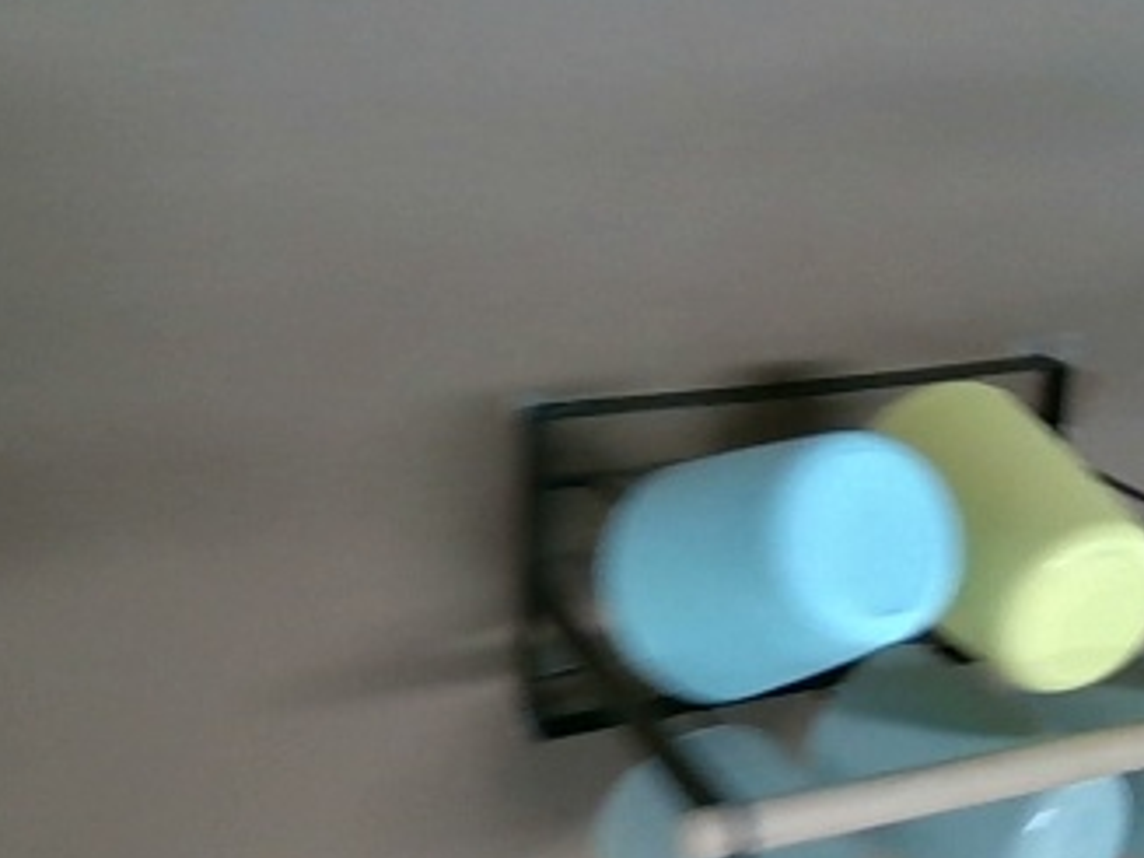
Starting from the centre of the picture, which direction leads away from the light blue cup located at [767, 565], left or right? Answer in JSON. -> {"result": "left"}
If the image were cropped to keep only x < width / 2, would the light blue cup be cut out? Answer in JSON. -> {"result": "yes"}
